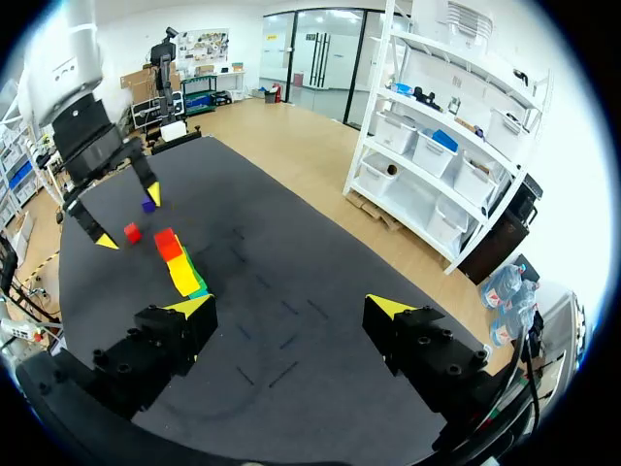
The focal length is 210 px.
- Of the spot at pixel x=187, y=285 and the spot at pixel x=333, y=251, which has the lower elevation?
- the spot at pixel x=333, y=251
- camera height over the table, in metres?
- 0.327 m
